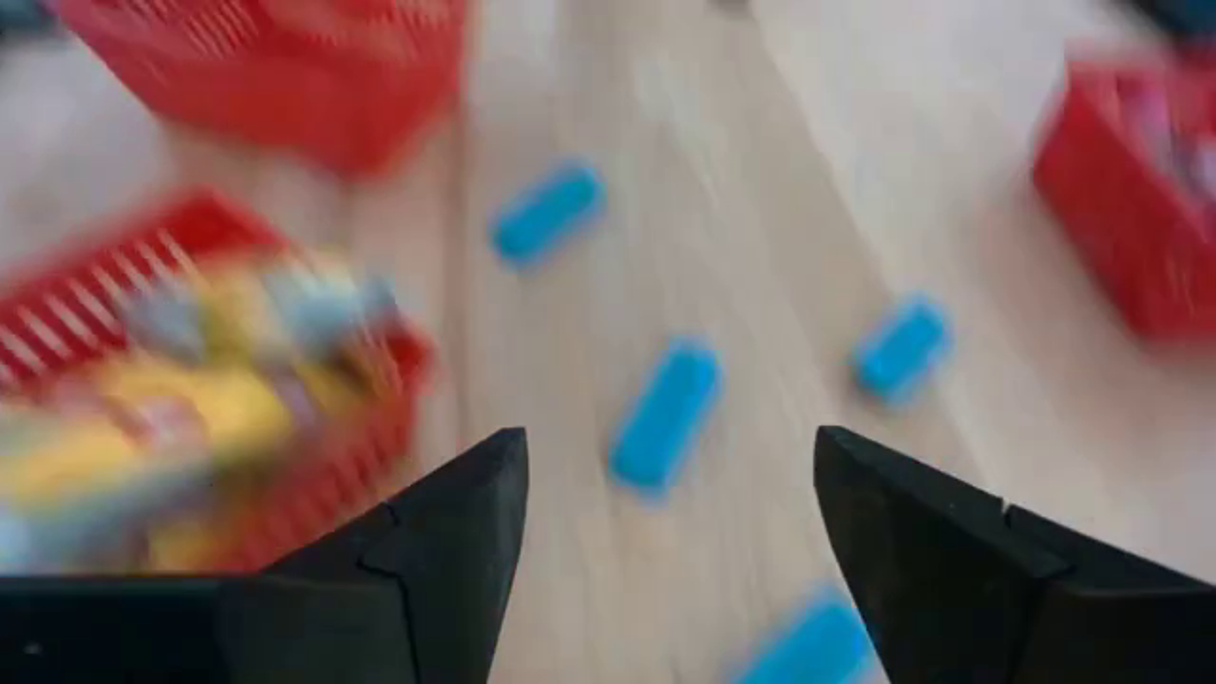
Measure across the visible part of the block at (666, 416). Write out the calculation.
Real span: about 2.5 cm
Opposite edges: (636, 401), (698, 433)
Span in the image = sqrt((698 - 636)^2 + (433 - 401)^2) = 70 px
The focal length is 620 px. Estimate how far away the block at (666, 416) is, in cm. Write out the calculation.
Depth = focal length * real span / span in the image = 620 * 2.5 / 70 = 22.1 cm
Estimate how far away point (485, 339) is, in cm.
24.7
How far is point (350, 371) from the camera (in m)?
0.171
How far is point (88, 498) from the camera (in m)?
0.127
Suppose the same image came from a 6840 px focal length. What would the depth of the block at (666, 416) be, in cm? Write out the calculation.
Depth = focal length * real span / span in the image = 6840 * 2.5 / 70 = 244.3 cm
